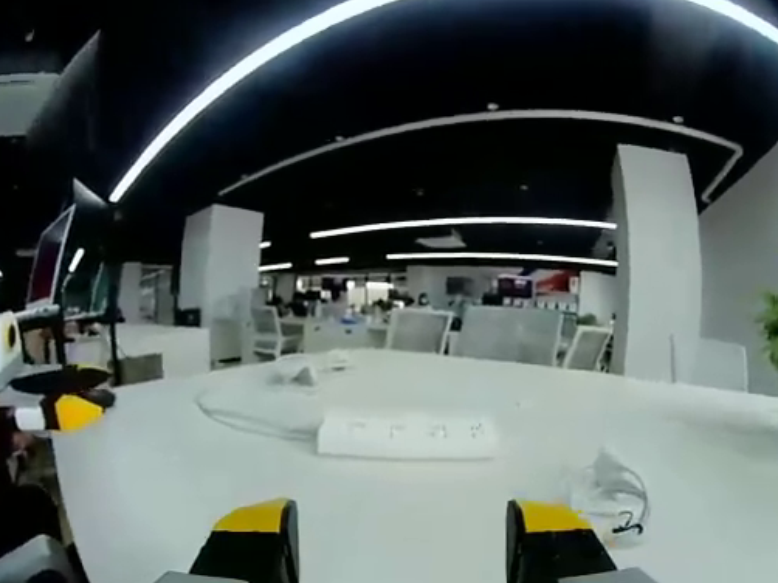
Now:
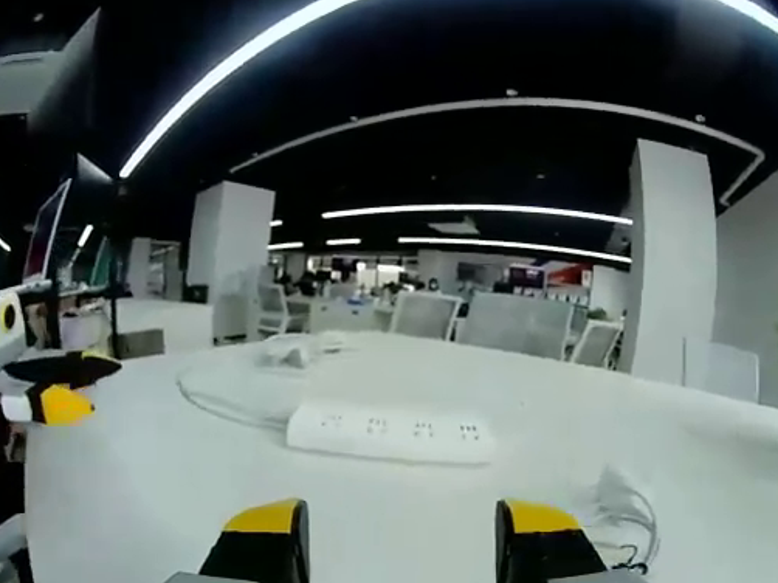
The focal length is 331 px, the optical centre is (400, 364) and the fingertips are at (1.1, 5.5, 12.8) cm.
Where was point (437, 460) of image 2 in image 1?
[451, 457]
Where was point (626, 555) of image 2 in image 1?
[623, 520]
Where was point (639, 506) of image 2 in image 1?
[631, 480]
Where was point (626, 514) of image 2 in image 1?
[620, 487]
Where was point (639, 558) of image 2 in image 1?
[634, 521]
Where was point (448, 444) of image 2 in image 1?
[460, 442]
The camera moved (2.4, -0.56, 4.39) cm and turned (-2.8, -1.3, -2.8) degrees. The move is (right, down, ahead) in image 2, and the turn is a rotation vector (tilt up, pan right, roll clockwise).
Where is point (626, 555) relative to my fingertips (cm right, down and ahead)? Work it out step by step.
Match in image 1: (623, 520)
Lens distortion: too large to triangulate
Estimated depth ≈ 16.3 cm
Right of the camera ≈ 16.0 cm
Down from the camera ≈ 13.6 cm
Offset = (right, down, depth) - fingertips = (16.0, 13.6, 16.3) - (1.1, 5.5, 12.8) = (14.9, 8.1, 3.5) cm
If I closed now, would that point be between the fingertips? no
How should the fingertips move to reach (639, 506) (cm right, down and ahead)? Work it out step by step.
Match in image 1: (631, 480)
Lens distortion: too large to triangulate
Estimated depth ≈ 18.0 cm
Right of the camera ≈ 17.6 cm
Down from the camera ≈ 10.5 cm
Offset = (right, down, depth) - fingertips = (17.6, 10.5, 18.0) - (1.1, 5.5, 12.8) = (16.5, 5.0, 5.2) cm
If I closed now, would that point be between the fingertips? no
